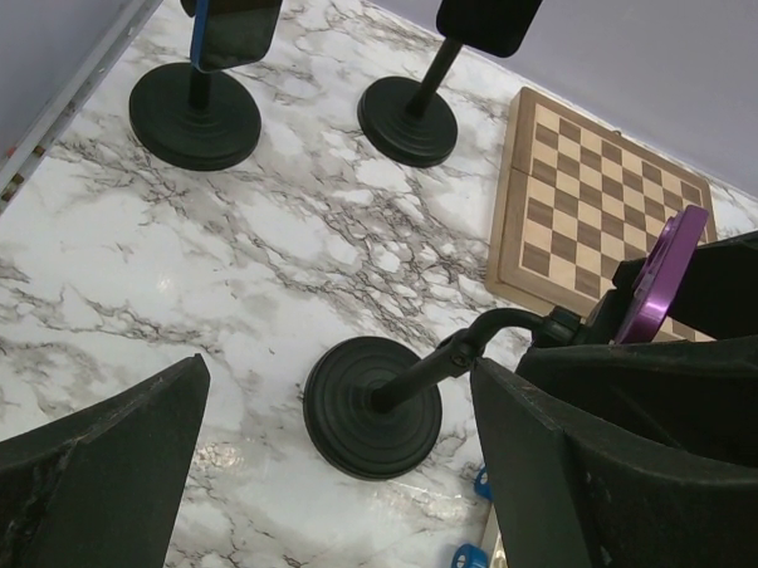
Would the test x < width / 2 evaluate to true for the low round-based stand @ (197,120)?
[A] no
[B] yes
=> B
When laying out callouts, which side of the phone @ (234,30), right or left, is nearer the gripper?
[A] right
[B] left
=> A
